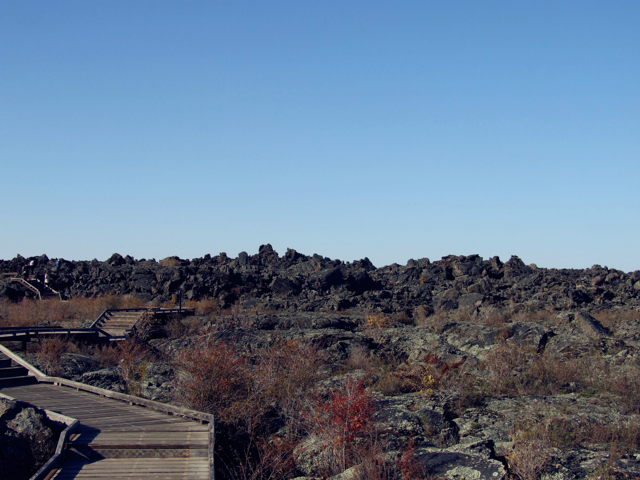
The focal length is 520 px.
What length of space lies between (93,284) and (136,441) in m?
31.7

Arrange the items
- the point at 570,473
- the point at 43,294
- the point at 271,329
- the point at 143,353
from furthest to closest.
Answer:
the point at 43,294 > the point at 271,329 > the point at 143,353 > the point at 570,473

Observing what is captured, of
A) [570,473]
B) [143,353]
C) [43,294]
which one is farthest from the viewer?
[43,294]

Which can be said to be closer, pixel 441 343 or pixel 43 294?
pixel 441 343

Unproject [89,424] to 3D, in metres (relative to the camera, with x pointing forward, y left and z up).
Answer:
(9.62, 4.24, -3.40)

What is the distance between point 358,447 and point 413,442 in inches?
44.0

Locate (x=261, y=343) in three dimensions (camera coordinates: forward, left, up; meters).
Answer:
(20.91, 2.34, -4.16)

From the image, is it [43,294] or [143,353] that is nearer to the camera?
[143,353]

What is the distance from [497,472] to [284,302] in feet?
77.3

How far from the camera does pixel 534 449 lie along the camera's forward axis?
8.62 meters

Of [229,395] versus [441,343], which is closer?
[229,395]

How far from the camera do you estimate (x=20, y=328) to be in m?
20.3

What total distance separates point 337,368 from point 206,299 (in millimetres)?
17077

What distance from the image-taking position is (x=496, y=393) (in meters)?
13.4

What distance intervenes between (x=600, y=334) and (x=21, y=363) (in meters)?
18.7

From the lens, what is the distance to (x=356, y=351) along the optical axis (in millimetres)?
18484

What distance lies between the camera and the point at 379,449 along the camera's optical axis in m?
9.03

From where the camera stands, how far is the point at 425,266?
42500mm

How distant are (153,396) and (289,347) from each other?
419 centimetres

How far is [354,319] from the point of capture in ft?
85.7

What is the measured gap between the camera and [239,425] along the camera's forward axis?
452 inches

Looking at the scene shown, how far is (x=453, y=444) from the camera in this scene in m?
10.2

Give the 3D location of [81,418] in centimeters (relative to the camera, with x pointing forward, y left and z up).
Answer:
(1000, 457, -342)
